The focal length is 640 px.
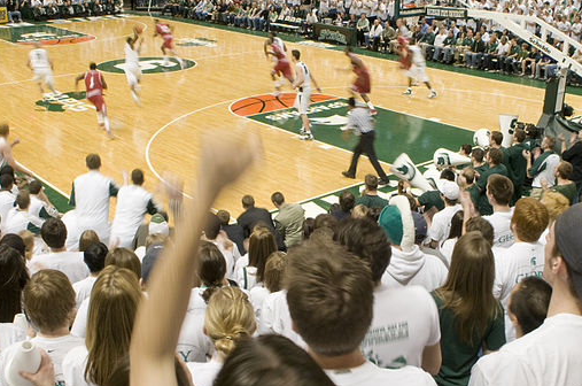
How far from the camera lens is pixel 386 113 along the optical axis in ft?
49.1

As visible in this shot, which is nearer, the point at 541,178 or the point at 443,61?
the point at 541,178

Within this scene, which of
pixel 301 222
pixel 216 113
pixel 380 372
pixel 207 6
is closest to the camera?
pixel 380 372

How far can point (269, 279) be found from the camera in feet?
14.2

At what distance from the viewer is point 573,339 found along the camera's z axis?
2.05 meters

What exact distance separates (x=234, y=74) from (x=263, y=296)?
15.4m

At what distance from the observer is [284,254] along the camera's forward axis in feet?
14.9

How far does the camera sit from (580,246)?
209 centimetres

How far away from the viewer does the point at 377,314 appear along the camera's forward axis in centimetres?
276

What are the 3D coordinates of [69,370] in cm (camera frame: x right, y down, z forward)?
(-101, 81, 296)

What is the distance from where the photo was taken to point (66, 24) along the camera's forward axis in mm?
28248

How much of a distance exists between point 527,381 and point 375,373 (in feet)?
1.65

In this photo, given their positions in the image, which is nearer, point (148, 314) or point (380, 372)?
point (148, 314)

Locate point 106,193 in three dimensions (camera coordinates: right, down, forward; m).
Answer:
(-2.15, 0.02, 7.70)

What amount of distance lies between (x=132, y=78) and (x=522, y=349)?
46.5ft

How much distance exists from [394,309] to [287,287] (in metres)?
0.77

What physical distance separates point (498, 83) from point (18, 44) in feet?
53.9

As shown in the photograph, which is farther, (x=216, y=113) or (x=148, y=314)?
(x=216, y=113)

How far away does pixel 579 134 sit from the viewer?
28.3ft

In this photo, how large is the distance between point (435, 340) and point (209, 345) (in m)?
1.37

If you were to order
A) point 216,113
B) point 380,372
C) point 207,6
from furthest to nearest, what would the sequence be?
point 207,6
point 216,113
point 380,372

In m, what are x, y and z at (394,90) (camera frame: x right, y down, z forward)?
(2.77, -2.73, 17.08)

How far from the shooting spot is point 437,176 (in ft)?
34.5
